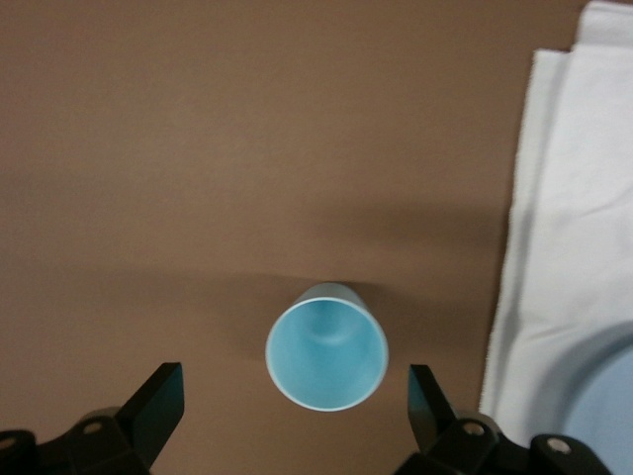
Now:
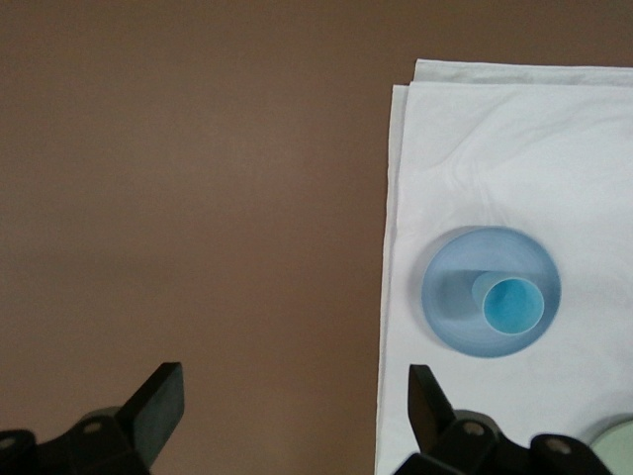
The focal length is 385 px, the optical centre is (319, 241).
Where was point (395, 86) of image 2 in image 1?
[540, 53]
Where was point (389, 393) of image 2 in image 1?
out of view
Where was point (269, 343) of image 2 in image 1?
out of view
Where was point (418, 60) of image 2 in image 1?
[591, 5]
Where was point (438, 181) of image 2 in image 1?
[603, 235]
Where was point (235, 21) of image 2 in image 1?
out of view
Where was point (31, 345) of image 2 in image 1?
out of view
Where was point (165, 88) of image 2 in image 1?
[93, 21]
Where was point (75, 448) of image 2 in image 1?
on the gripper
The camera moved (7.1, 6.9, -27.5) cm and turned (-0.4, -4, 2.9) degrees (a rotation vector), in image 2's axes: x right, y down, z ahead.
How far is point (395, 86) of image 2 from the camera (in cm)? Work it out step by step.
Same point in image 1: (540, 53)
Lens distortion: small
With the camera's turn undone = (540, 53) rotated by (0.4, 4, -2.9) degrees = (568, 29)
Parallax in x = 568 - 395 = 173 px
Pixels from centre = 568 - 319 = 249 px
Depth = (focal length × move right - pixels from centre × move ahead) / parallax = (385 × 7.1 - 249 × (-27.5)) / 173 = (2733.5 - (-6847.5)) / 173 = 9581 / 173 = 55.4 cm
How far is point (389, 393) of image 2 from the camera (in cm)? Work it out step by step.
Same point in image 1: out of view, so can't triangulate
Depth by eye ≈ 61.0 cm
